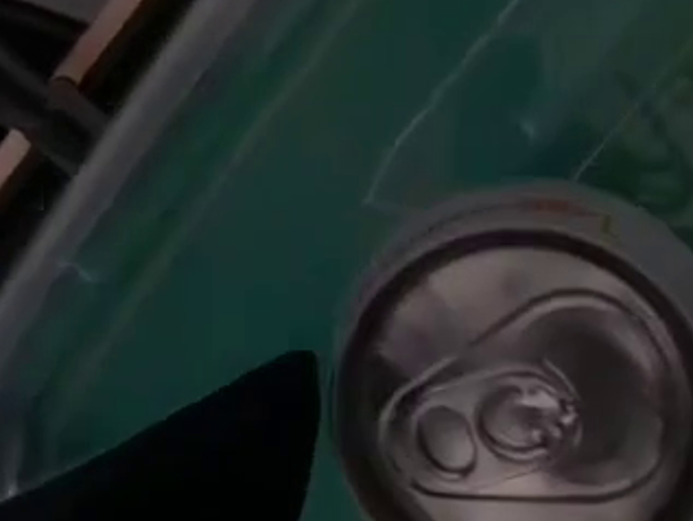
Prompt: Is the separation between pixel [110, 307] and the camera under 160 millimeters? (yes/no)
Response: No

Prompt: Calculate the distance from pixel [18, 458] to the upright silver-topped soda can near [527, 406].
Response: About 231 millimeters.

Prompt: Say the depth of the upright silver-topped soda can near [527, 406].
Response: 97 millimeters.

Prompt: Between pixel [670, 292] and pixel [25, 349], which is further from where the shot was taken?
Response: Pixel [25, 349] lies farther out.

